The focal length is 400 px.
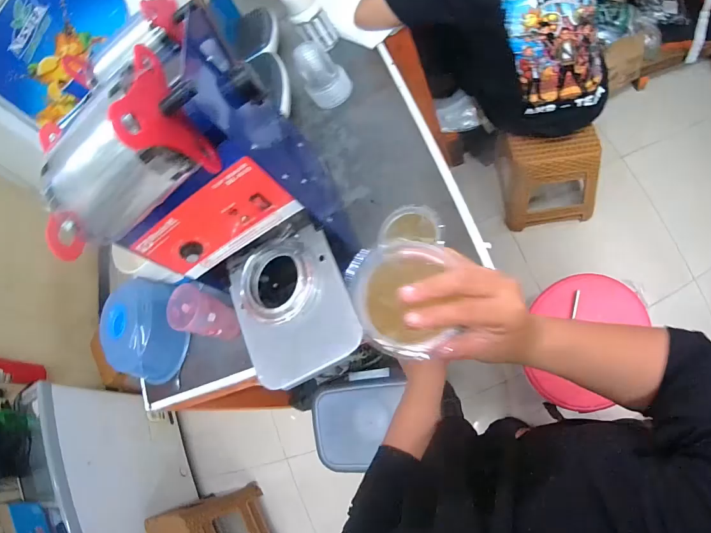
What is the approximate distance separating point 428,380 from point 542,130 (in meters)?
0.85

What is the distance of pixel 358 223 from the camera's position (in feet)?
2.33

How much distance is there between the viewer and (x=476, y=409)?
116.8 cm

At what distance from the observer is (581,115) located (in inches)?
35.30

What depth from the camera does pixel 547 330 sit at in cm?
32.3

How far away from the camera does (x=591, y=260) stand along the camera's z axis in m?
1.25

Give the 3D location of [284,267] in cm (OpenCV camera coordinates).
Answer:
(-11.5, 0.2, 63.7)

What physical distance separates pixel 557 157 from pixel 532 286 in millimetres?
474

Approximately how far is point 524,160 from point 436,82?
515 mm

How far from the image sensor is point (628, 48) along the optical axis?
41.71 inches

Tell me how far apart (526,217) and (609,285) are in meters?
0.56

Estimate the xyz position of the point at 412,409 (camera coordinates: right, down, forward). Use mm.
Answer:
(67, 179, 467)

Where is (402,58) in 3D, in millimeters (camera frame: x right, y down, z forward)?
(116, -582, 989)

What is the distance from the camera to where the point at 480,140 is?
1.50 m

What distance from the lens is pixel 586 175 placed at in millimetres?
1033

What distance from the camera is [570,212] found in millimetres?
1233

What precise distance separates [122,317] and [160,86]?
54.7 cm
